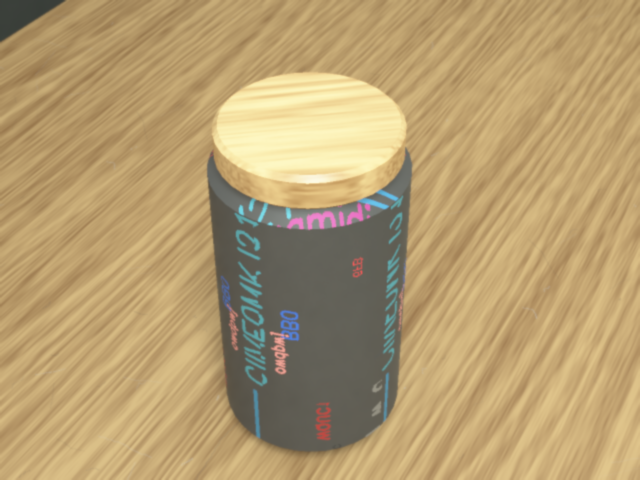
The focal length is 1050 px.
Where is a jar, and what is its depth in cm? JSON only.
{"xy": [310, 256], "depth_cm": 38.0}
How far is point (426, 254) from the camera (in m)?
0.560
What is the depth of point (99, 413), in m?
0.476
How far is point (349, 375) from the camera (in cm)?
42.5
